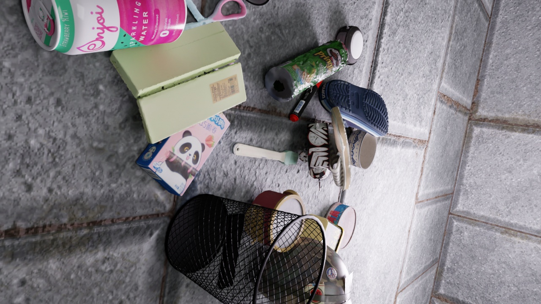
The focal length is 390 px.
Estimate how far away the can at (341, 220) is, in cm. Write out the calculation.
Opposite edges: (332, 204), (349, 242)
Physical size parallel to the image plane ~ 11.9 cm
Size in pixels = sqrt((349 - 332)**2 + (242 - 204)**2) = 42 px
Distance = focal length * physical size / size in pixels = 390 * 11.9 / 42 = 110.5 cm
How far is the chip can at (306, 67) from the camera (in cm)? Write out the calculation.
Opposite edges: (267, 90), (348, 52)
Physical size parallel to the image plane ~ 18.7 cm
Size in pixels = sqrt((348 - 267)**2 + (90 - 52)**2) = 89 px
Distance = focal length * physical size / size in pixels = 390 * 18.7 / 89 = 81.9 cm
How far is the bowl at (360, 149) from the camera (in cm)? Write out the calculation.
Opposite edges: (362, 130), (362, 168)
Physical size parallel to the image plane ~ 10.7 cm
Size in pixels = 168 - 130 = 38 px
Distance = focal length * physical size / size in pixels = 390 * 10.7 / 38 = 109.8 cm
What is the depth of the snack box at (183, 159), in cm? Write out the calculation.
Opposite edges: (222, 112), (163, 187)
Physical size parallel to the image plane ~ 15.1 cm
Size in pixels = sqrt((222 - 163)**2 + (187 - 112)**2) = 95 px
Distance = focal length * physical size / size in pixels = 390 * 15.1 / 95 = 62.0 cm
